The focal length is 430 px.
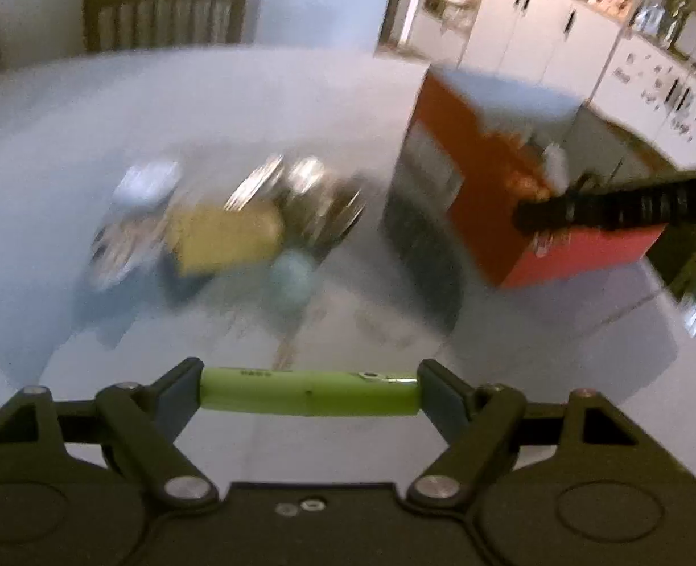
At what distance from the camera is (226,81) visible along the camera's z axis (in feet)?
1.613

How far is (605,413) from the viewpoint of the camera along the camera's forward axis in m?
0.082

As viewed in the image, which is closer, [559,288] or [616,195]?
[616,195]

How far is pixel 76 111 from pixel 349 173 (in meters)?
0.327

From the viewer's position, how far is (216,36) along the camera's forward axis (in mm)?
1030

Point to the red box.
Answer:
(470, 162)

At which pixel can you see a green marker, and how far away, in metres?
(307, 390), 0.136 metres

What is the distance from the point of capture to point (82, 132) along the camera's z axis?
36.7cm

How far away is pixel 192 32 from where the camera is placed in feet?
3.269

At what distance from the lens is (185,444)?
8.38 inches

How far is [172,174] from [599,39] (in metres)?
2.198

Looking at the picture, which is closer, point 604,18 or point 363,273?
point 363,273

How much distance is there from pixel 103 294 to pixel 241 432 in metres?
0.136

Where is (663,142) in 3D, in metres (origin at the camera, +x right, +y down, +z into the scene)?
(1.457, -0.615, 1.465)

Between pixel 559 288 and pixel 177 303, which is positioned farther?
pixel 559 288

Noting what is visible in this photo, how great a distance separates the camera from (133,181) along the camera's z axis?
0.980 ft

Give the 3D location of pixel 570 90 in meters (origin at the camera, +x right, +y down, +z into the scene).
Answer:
(1.190, -0.988, 1.847)

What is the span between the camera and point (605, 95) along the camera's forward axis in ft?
5.481

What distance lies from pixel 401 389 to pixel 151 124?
40.1 centimetres
